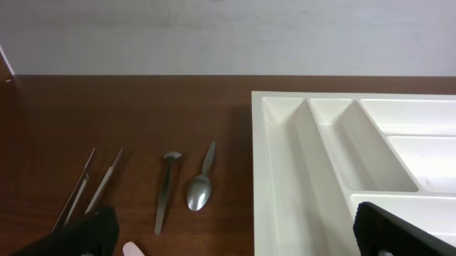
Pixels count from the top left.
What forward advance puts the fingertips level with the small spoons located at <199, 191>? Reply in plain English.
I'd say 16.7 cm.
How far is the small spoons located at <199, 191> displaced sideways from the gripper fingers? Reply in plain English.
4.7 cm left, approximately.
